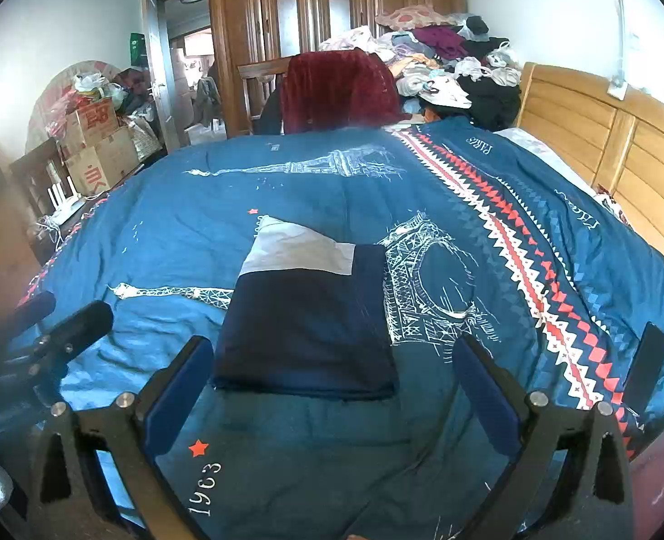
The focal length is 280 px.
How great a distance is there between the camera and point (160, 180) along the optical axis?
895 mm

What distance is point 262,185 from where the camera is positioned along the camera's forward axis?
81.1cm

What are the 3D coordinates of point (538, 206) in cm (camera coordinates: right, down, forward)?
(49.5, -14.8, 52.6)

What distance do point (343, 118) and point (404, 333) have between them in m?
1.349

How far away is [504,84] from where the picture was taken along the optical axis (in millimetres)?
977

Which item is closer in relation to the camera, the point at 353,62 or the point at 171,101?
the point at 353,62

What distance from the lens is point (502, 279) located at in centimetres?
46.3

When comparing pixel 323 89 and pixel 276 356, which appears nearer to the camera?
pixel 276 356

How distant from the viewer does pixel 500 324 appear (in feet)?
1.253

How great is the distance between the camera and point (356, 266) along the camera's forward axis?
19.70 inches

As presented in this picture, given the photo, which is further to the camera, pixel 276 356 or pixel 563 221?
pixel 563 221

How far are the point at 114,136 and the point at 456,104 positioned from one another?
7.056 ft

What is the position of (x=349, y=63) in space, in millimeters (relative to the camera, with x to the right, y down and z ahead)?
(98, -1103, 1207)

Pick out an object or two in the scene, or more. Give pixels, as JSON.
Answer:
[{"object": "dark phone", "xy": [648, 365]}]

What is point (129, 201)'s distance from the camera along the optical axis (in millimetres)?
777

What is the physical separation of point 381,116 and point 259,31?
1240 millimetres

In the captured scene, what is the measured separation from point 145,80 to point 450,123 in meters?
2.444

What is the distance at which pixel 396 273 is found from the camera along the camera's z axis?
51.3cm
